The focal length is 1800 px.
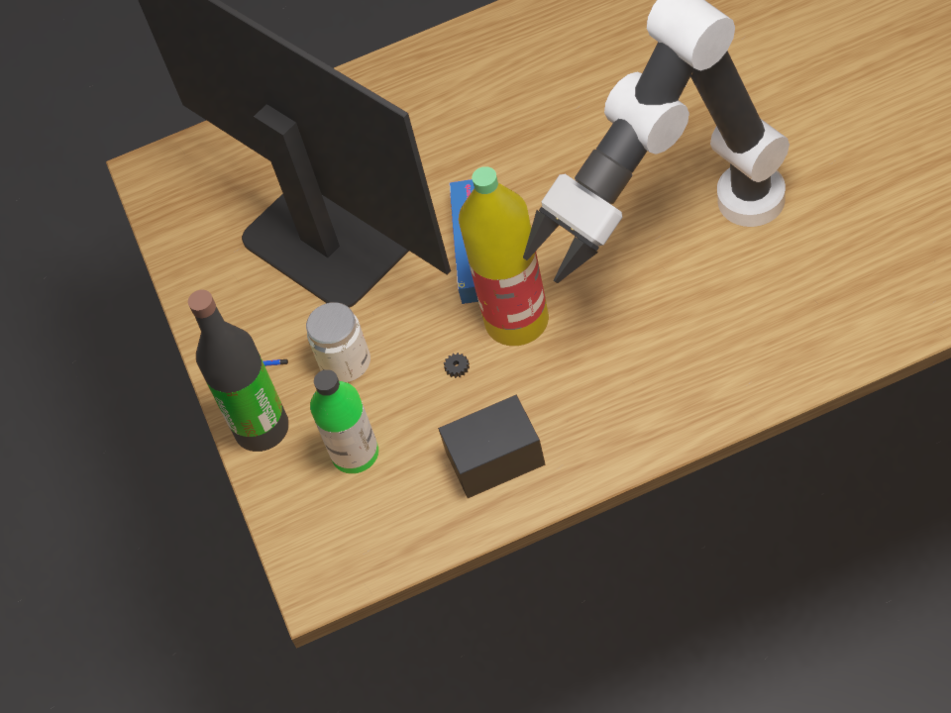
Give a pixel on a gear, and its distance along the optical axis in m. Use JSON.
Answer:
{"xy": [460, 364], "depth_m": 2.397}

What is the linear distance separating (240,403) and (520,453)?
1.185 ft

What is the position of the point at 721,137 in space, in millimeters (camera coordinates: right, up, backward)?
(325, 290, -2370)

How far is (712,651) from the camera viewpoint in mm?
2929

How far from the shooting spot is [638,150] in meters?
2.186

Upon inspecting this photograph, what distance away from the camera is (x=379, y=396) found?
2401 mm

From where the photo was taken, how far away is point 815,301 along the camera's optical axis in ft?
7.815

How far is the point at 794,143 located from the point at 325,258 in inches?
26.82

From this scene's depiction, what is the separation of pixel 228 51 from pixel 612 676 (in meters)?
1.233

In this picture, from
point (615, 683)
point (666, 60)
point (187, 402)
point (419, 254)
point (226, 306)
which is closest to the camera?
point (666, 60)

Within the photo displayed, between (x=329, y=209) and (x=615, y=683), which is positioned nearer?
(x=329, y=209)

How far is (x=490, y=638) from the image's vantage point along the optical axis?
2.998 m

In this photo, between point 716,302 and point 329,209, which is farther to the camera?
point 329,209

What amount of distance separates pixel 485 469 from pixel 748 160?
53.3 cm

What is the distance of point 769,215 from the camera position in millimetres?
2445

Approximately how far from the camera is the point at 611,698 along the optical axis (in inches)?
114.56

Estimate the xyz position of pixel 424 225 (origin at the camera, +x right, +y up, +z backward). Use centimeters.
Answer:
(-6.4, 16.6, -226.7)

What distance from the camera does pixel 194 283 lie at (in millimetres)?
2551
